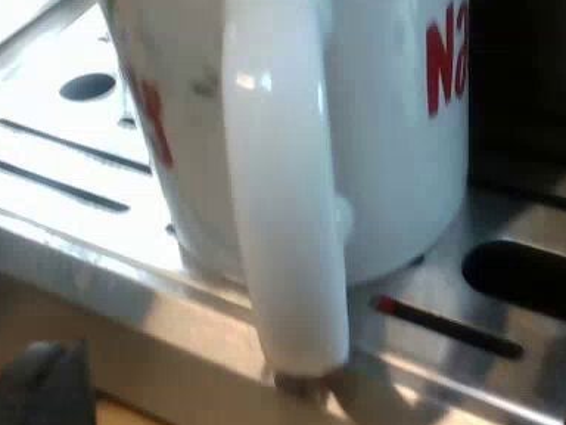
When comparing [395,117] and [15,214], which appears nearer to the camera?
[395,117]

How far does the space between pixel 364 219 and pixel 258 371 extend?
0.043 meters

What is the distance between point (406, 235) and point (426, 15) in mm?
57

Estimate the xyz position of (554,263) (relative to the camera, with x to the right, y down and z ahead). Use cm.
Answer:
(6.5, 1.2, 21.6)

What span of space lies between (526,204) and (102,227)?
0.368 feet

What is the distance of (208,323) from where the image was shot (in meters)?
0.217

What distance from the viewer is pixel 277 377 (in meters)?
0.208

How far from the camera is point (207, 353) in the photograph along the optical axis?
0.216 meters

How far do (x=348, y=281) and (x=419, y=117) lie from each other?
47 millimetres

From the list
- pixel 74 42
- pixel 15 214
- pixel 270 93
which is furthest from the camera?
pixel 74 42

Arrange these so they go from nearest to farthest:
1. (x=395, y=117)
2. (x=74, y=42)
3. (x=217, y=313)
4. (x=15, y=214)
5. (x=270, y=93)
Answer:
(x=270, y=93) < (x=395, y=117) < (x=217, y=313) < (x=15, y=214) < (x=74, y=42)

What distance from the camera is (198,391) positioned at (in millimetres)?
225

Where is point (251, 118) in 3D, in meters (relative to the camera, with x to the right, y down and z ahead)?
(-0.005, -0.015, 0.146)

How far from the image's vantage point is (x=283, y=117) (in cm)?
14.5

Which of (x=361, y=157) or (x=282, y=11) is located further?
(x=361, y=157)

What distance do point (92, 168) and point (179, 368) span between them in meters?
0.071

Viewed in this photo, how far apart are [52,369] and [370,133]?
0.327ft

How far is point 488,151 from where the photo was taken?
9.70 inches

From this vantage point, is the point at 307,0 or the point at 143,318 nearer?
the point at 307,0

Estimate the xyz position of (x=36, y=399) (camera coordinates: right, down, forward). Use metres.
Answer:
(-0.026, 0.020, 0.096)

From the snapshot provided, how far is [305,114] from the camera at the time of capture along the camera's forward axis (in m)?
0.147

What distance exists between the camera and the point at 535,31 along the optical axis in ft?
0.857

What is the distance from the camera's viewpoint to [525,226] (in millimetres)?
223
